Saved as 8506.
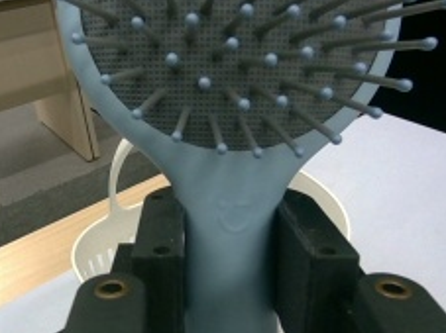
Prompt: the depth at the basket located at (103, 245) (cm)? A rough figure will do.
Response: 26 centimeters.

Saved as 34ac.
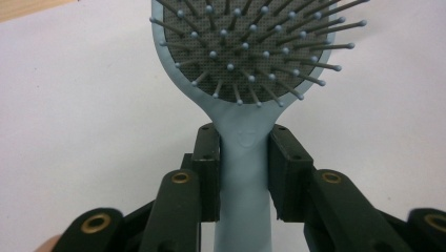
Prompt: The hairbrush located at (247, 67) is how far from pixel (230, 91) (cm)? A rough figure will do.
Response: 1 centimeter.

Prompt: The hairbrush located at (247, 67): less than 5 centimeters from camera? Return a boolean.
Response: False

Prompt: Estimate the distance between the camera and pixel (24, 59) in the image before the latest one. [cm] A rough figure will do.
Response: 149 centimeters.

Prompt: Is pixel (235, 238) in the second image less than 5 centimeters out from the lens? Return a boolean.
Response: False

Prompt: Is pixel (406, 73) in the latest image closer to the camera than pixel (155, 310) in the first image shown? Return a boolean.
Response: False

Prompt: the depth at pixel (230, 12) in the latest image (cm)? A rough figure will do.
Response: 8 centimeters.

